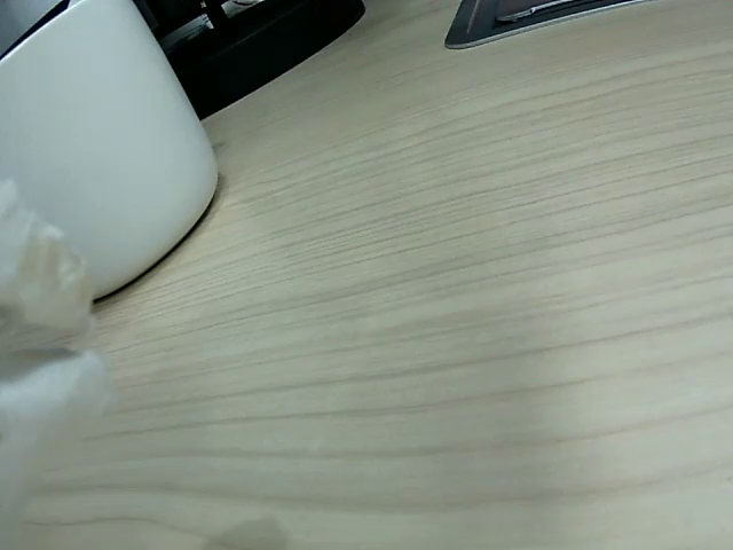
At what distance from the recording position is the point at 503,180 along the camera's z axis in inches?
5.63

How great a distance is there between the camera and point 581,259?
11.1cm

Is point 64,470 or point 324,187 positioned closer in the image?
point 64,470

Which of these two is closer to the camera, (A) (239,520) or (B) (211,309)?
(A) (239,520)

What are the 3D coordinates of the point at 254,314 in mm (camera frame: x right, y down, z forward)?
(-31, 5, 147)

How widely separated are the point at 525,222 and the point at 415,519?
0.06 meters

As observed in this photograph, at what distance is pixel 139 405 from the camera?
14.0cm

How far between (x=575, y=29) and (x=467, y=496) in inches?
6.60

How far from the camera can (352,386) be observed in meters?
0.11

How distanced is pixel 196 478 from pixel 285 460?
2.0cm

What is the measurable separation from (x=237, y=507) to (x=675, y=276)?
78 mm

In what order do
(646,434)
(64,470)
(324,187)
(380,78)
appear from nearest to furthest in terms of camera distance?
(646,434)
(64,470)
(324,187)
(380,78)

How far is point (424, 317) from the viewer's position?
0.389 feet

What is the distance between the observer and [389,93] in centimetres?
22.3

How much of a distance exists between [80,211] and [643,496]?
0.16 meters

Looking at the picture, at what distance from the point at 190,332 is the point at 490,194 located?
7.6 cm

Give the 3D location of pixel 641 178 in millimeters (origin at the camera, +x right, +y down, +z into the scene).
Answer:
(46, -21, 121)

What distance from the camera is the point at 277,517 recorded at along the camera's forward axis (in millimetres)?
96

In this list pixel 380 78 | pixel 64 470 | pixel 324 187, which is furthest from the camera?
pixel 380 78

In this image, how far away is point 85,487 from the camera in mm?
124

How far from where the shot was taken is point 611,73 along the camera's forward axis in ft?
0.53

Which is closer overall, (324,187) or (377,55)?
(324,187)

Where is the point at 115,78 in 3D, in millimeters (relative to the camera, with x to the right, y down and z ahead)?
(-78, -59, 165)
